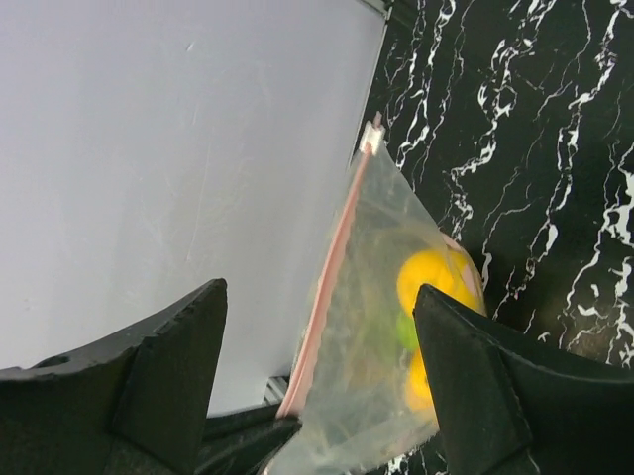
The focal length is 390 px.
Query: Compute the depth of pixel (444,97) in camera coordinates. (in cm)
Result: 51.5 cm.
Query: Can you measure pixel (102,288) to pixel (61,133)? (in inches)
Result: 8.6 in.
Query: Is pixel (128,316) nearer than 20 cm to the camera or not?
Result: No.
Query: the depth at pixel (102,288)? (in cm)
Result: 55.5 cm.
